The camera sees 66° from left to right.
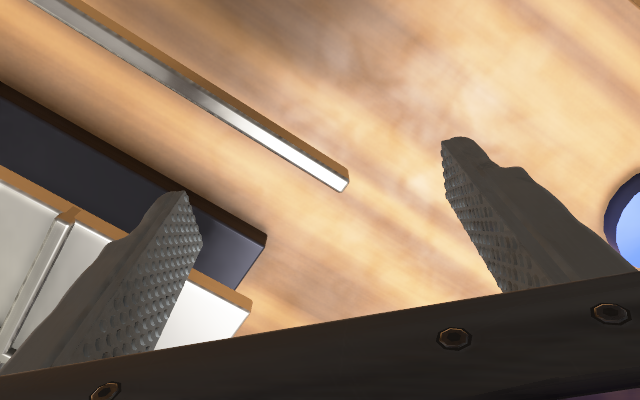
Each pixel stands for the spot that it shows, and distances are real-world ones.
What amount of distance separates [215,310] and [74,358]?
0.462 feet

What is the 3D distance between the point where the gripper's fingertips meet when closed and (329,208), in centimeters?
12.8

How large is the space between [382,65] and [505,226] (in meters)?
0.18

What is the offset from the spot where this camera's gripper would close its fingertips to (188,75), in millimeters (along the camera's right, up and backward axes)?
(-51, 48, -10)

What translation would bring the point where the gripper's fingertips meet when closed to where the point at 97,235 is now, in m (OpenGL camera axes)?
(-0.101, -0.018, -0.039)

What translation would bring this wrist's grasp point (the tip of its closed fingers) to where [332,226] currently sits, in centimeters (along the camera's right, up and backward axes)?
(0.9, -1.9, -13.2)

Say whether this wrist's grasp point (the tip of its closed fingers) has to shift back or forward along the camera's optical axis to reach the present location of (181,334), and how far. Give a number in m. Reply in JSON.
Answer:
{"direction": "forward", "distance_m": 0.061}

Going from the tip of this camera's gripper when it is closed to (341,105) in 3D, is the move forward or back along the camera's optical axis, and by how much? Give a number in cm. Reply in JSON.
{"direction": "forward", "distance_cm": 10.1}

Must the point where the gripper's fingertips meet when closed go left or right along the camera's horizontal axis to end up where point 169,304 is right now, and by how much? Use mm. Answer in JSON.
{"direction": "left", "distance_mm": 45}

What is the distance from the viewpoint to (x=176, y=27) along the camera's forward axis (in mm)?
270

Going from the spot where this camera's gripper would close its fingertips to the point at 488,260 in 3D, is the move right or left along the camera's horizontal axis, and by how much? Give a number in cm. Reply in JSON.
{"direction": "right", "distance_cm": 4.9}

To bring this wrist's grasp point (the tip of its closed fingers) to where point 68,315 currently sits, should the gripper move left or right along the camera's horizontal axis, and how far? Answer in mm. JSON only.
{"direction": "left", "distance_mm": 58}

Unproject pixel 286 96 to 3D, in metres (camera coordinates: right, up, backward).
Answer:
(-0.020, 0.060, -0.285)

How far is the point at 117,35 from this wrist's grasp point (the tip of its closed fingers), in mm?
97

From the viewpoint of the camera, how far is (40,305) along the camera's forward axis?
9.46 inches

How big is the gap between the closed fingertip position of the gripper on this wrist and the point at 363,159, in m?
0.12

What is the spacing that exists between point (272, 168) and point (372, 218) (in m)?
0.07

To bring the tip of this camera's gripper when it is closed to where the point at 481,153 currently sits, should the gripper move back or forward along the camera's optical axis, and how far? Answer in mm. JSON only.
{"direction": "back", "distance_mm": 28}

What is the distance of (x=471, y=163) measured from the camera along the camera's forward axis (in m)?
0.15

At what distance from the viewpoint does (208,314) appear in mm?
242
